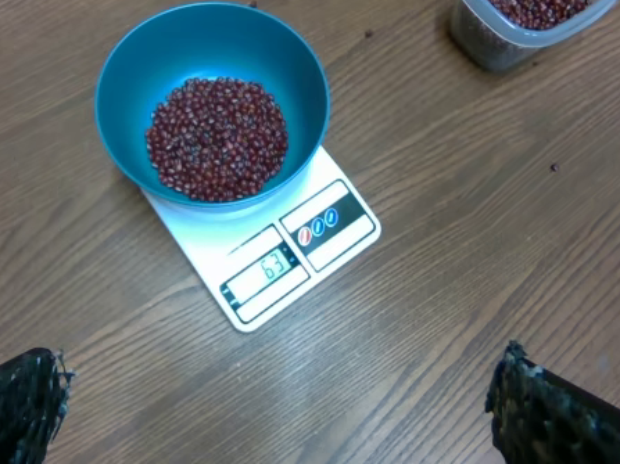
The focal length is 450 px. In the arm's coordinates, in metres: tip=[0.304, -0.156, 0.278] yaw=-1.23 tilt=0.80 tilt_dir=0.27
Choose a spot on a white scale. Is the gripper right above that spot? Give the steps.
White scale: pixel (262, 250)
Going straight down, the gripper lands at: (255, 375)
Offset right in the picture ≈ 0.003 m
Offset up in the picture ≈ 0.099 m
Picture right, in the arm's axes = (cos(yaw), sin(yaw)) = (cos(-1.23), sin(-1.23)) = (0.334, -0.942)
Picture up, in the arm's axes = (-sin(yaw), cos(yaw)) = (0.942, 0.334)
Move = offset right · picture right + offset up · picture up = 0.003 · (0.334, -0.942) + 0.099 · (0.942, 0.334) = (0.094, 0.030) m
New position = tip + move = (0.304, -0.156) + (0.094, 0.030) = (0.398, -0.126) m
Distance to move = √(0.094² + 0.030²) = 0.099 m
Lined up (within 0.02 m)? 0.099 ≥ 0.02, so no
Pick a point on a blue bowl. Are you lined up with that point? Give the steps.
Blue bowl: pixel (211, 39)
Going straight down, the gripper lands at: (255, 375)
Offset right in the picture ≈ -0.044 m
Offset up in the picture ≈ 0.260 m
Picture right, in the arm's axes = (cos(yaw), sin(yaw)) = (cos(-1.23), sin(-1.23)) = (0.334, -0.942)
Picture up, in the arm's axes = (-sin(yaw), cos(yaw)) = (0.942, 0.334)
Move = offset right · picture right + offset up · picture up = -0.044 · (0.334, -0.942) + 0.260 · (0.942, 0.334) = (0.230, 0.128) m
New position = tip + move = (0.304, -0.156) + (0.230, 0.128) = (0.534, -0.028) m
Distance to move = √(0.230² + 0.128²) = 0.263 m
Lined up (within 0.02 m)? 0.263 ≥ 0.02, so no
